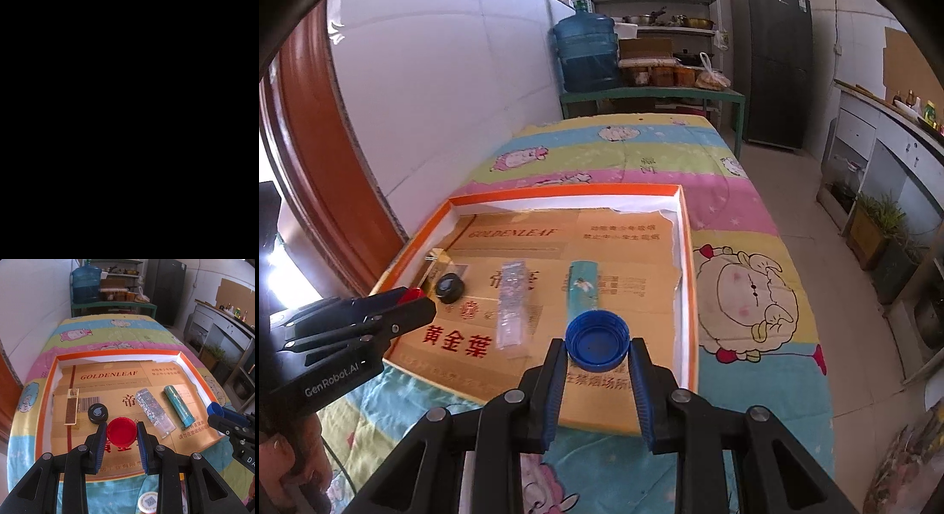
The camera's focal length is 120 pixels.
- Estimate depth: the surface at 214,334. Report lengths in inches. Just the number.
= 42.2
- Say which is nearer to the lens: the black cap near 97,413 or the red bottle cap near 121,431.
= red bottle cap
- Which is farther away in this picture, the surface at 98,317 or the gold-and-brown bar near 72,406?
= surface at 98,317
